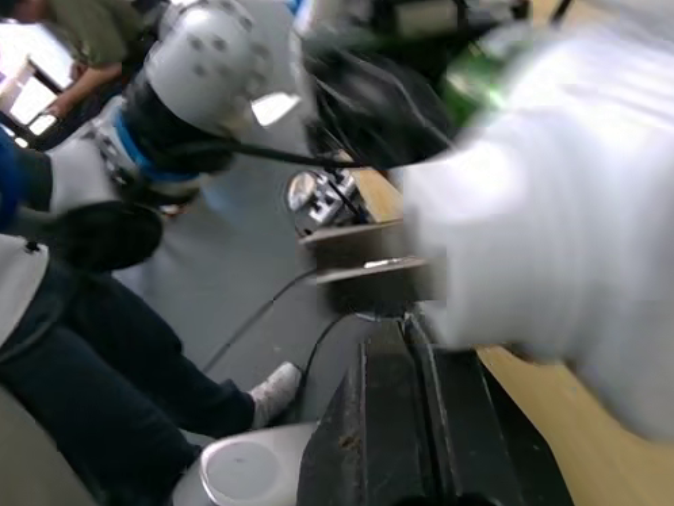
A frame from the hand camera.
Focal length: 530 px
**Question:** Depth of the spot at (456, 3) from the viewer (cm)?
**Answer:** 14.6 centimetres

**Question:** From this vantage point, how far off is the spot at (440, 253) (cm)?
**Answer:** 6.4 centimetres

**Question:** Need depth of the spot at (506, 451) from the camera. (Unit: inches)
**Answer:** 2.3 inches

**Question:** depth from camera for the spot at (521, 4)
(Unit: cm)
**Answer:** 15.5 centimetres

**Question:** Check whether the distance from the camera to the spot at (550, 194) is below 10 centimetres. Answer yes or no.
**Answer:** yes

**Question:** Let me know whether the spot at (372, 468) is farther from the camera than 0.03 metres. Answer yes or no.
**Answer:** yes

